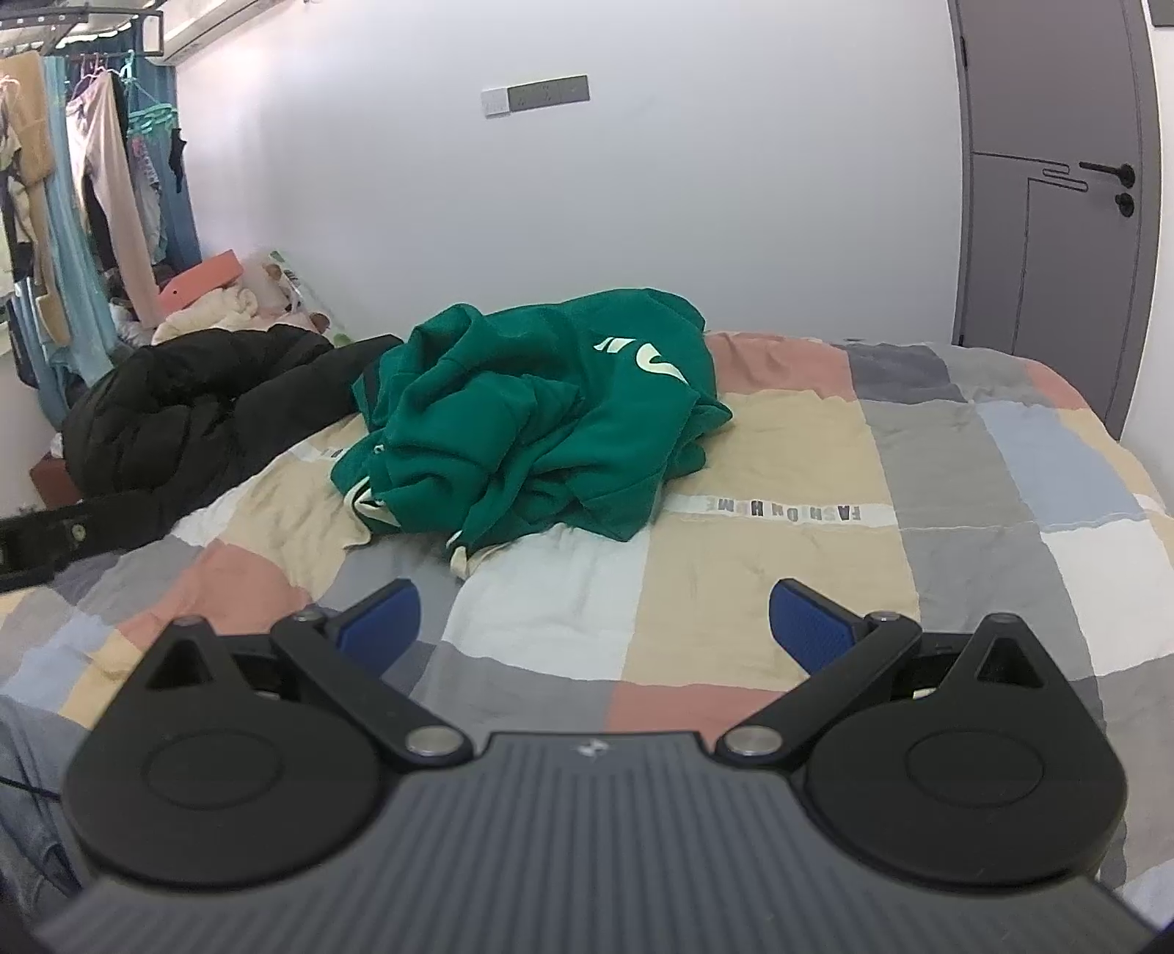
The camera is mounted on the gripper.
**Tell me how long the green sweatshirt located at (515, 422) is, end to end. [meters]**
0.404 meters

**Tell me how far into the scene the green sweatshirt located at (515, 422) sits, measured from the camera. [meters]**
0.494 meters

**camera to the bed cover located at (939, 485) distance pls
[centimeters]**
48.3 centimeters

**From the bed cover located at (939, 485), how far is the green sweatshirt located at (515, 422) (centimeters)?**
43.1 centimeters

